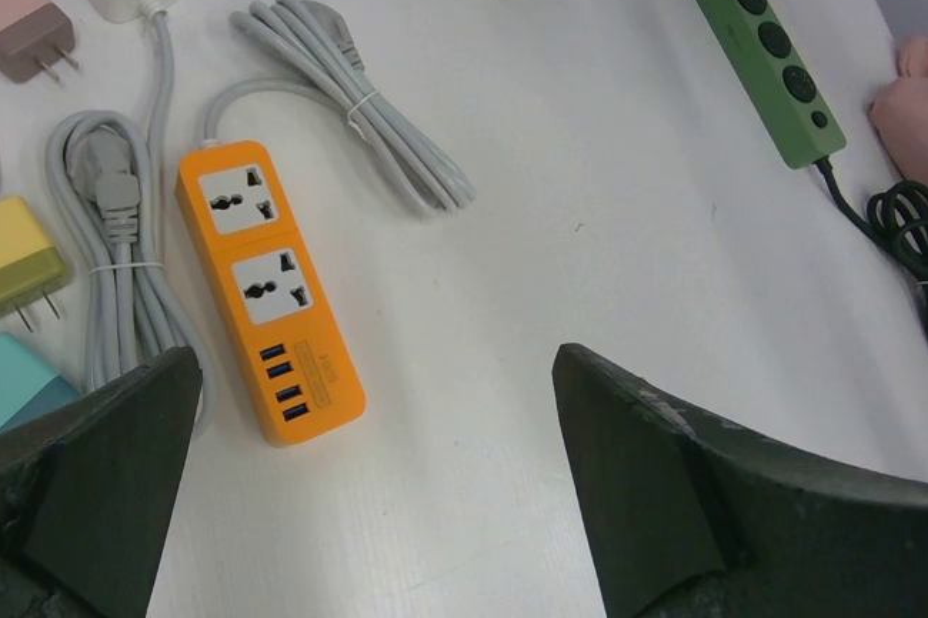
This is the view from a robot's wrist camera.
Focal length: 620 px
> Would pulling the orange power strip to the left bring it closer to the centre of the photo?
No.
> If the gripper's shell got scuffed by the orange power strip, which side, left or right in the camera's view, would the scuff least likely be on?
Right.
